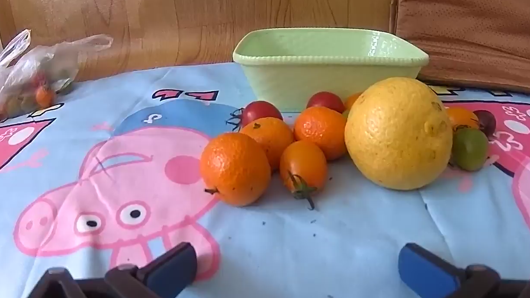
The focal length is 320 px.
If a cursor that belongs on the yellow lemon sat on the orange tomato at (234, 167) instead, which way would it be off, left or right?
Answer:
left
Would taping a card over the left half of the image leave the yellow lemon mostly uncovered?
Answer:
yes
